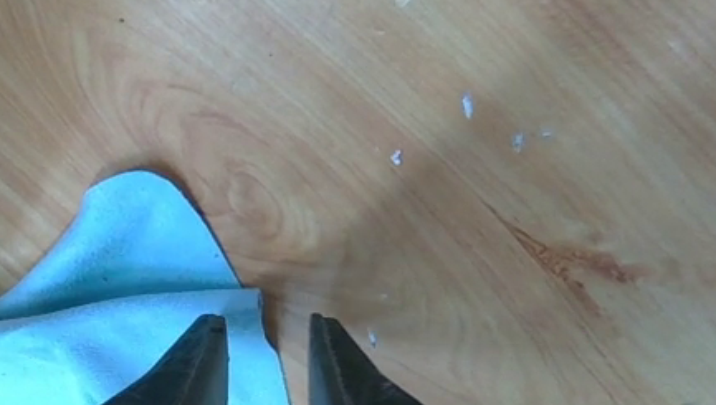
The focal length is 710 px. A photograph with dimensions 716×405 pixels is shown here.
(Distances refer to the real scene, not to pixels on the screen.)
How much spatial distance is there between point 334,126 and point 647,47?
53 millimetres

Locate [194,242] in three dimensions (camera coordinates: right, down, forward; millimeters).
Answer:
(-36, 9, 151)

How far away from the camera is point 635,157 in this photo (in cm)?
12.7

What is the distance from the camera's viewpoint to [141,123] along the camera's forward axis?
0.143m

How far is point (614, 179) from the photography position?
0.129 metres

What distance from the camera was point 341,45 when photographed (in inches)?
5.06

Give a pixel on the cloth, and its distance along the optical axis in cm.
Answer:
(70, 344), 15.6 cm

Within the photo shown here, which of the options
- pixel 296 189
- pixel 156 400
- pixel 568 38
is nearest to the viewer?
pixel 156 400

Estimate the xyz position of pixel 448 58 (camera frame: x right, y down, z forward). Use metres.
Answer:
(0.015, -0.024, 0.126)

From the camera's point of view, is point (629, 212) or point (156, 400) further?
point (629, 212)

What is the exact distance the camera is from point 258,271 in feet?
0.500

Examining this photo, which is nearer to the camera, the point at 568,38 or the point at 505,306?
the point at 568,38

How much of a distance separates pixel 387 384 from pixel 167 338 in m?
0.072

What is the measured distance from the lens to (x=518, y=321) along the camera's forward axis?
144mm

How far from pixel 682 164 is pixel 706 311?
2.9 centimetres

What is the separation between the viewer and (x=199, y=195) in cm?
14.7

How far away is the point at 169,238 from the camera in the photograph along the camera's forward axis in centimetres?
15.2

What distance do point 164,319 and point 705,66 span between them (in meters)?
0.112
